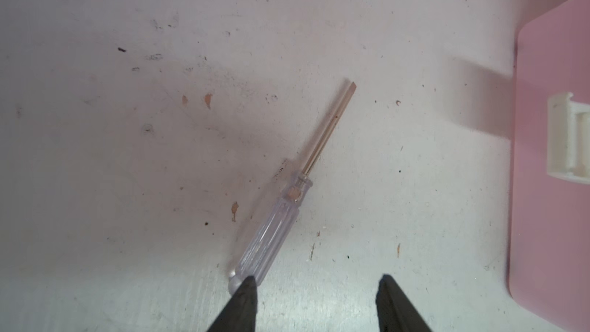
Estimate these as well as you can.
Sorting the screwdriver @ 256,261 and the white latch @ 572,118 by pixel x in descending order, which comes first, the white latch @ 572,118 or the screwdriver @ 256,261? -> the white latch
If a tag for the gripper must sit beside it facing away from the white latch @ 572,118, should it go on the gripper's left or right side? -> left
